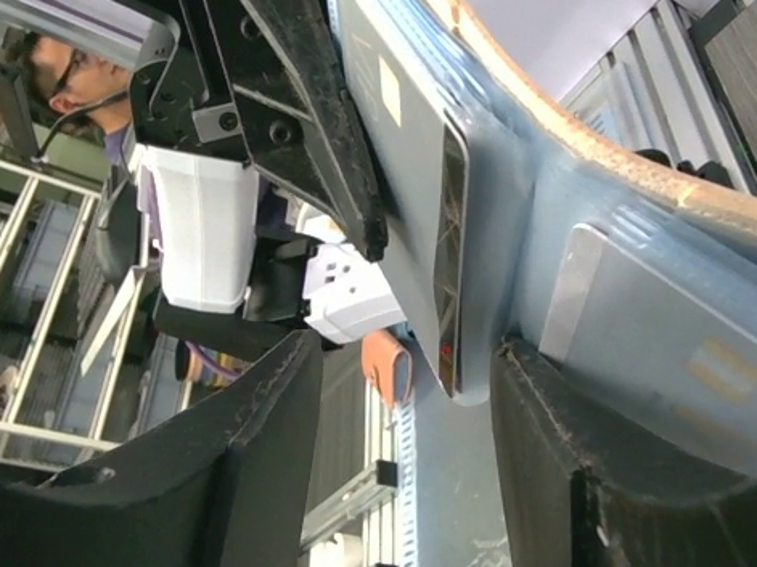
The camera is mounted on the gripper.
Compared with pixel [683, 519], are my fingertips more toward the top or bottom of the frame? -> top
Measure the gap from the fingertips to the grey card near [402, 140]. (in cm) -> about 4.7 centimetres
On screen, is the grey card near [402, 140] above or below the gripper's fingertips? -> above
